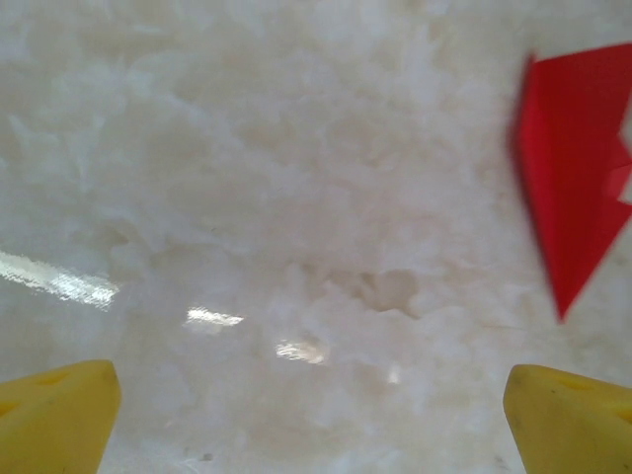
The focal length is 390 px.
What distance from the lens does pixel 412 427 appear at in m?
0.218

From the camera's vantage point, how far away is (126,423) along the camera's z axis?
0.169 meters

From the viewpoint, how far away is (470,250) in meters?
0.251

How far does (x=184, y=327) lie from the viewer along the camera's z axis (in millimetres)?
183

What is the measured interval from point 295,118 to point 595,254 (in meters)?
0.221

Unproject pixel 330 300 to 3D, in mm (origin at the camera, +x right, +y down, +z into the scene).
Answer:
(11, 33, 211)

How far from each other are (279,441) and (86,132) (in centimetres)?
17.5

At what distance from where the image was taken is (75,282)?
0.555 feet

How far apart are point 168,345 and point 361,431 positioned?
0.366 feet

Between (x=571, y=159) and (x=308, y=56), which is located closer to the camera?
(x=308, y=56)

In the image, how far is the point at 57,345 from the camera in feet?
0.537

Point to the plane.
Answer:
(578, 168)

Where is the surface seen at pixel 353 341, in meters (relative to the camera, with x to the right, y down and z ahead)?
(0.024, 0.055, 0.213)

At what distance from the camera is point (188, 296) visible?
0.185 metres

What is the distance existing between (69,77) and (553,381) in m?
0.218

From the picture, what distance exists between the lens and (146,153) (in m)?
0.187

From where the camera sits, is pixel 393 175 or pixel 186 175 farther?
pixel 393 175
